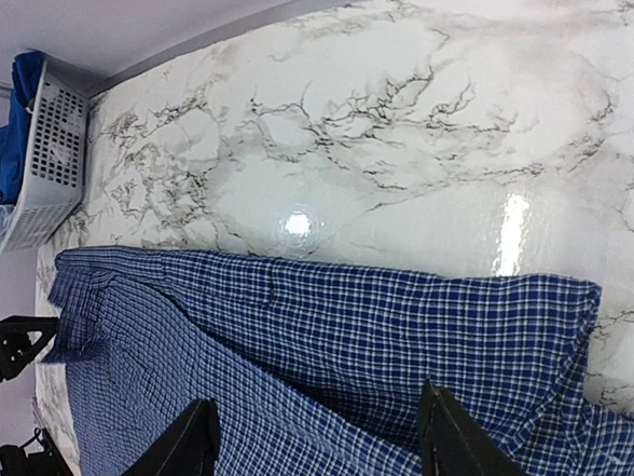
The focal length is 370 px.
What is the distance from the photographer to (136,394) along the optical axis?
329 mm

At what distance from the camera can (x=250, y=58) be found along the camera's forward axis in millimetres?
286

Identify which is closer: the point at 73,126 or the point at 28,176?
the point at 28,176

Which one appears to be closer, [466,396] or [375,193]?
[466,396]

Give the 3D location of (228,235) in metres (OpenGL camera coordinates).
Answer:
(-0.068, 0.002, -0.279)

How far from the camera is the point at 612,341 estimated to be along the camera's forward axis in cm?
13.1

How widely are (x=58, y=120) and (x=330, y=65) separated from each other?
44.9 centimetres

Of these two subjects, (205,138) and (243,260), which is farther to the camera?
(205,138)

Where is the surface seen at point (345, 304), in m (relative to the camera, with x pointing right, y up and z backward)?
(0.015, -0.035, -0.192)

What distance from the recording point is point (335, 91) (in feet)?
0.765

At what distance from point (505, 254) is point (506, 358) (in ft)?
0.167

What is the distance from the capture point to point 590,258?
142 millimetres

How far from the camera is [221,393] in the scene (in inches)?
9.40

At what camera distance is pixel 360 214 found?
0.215m

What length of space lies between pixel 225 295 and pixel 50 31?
1.396ft

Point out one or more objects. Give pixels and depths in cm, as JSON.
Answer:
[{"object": "white basket", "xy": [51, 158], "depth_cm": 42.3}]

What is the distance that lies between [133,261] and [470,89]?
0.301 m

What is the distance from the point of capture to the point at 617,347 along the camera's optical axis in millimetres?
129
